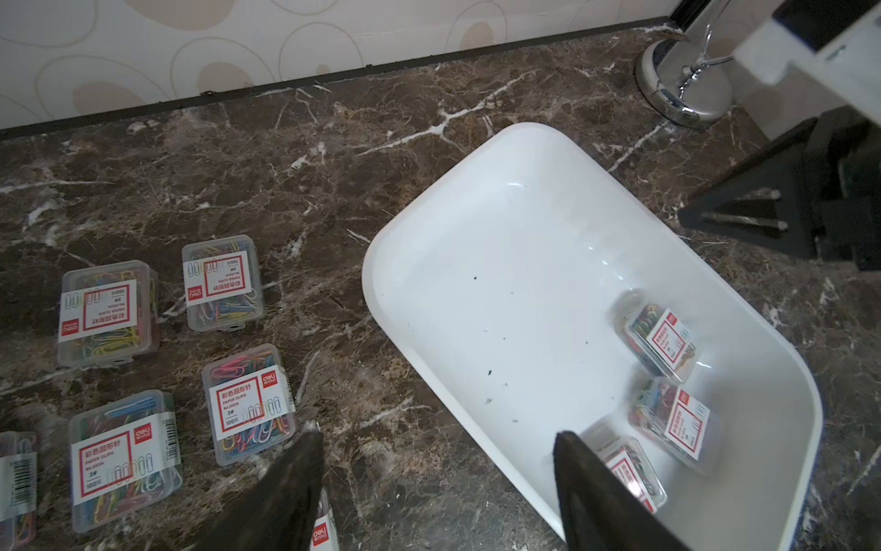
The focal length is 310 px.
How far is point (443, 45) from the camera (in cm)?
43.5
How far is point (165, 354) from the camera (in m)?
0.250
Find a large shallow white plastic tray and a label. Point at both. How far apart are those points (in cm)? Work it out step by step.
Large shallow white plastic tray: at (500, 268), depth ≈ 31.9 cm
Label: at (130, 452), depth ≈ 20.6 cm
Offset in the image plane ≈ 29.4 cm
Depth offset = 31.9 − 20.6 = 11.3 cm
Total distance = √(offset in the image plane² + depth offset²) = √(29.4² + 11.3²) = 31.5 cm
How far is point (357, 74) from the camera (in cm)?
38.3
